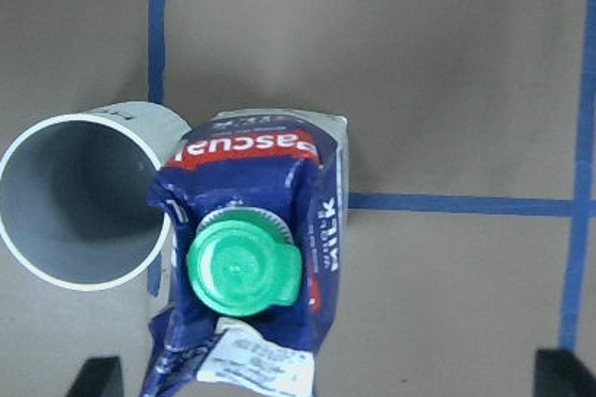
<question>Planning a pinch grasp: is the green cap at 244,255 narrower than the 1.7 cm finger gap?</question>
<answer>no</answer>
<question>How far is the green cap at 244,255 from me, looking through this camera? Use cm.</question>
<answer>19.5</answer>
